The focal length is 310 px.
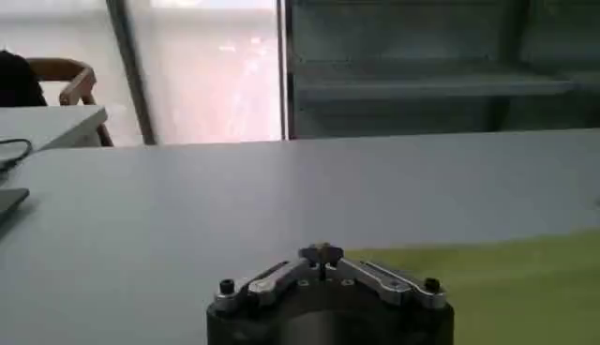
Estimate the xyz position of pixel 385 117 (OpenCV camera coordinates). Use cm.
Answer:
(36.7, -25.4, 133.9)

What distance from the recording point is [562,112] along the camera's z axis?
3.472 ft

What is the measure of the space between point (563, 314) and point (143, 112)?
167.5 centimetres

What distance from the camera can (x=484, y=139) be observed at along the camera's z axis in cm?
42.0

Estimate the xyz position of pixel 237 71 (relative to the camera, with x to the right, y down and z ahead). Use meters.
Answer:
(-0.297, -0.490, 1.447)

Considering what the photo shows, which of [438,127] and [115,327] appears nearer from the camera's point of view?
[115,327]

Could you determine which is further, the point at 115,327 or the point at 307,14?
the point at 307,14

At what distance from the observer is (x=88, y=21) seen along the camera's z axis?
1.34 metres

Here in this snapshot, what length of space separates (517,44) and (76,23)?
1.86 meters

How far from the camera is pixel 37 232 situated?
0.26 m

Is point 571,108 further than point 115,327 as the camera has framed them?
Yes

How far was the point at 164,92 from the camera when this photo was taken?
1.49m

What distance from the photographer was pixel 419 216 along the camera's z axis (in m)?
0.27

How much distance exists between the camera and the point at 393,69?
1111mm

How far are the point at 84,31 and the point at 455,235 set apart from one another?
5.557 ft

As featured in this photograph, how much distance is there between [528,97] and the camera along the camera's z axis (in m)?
1.20

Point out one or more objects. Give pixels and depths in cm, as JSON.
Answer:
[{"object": "green cloth", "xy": [506, 280], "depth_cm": 20.8}]

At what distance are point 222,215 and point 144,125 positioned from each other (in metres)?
1.49
